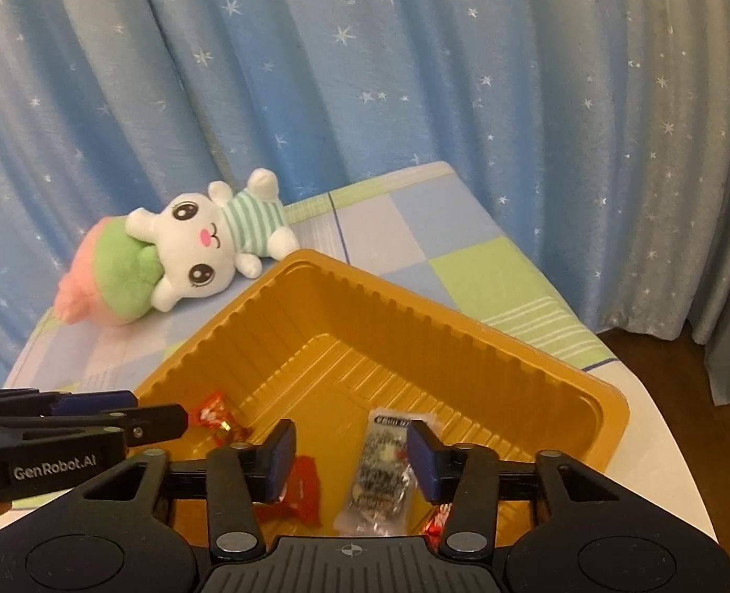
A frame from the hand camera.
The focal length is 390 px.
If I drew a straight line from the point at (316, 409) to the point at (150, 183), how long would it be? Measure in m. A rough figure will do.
~0.46 m
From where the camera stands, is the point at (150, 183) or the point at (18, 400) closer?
the point at (18, 400)
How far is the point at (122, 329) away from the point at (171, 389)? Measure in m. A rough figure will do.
~0.26 m
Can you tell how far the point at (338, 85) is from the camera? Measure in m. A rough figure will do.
~0.53 m
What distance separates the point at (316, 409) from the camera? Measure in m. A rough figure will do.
~0.28 m
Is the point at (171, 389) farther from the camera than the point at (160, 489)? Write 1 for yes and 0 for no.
1
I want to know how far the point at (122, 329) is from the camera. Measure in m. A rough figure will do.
~0.45 m
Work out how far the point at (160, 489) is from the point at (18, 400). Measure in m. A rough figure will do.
~0.16 m
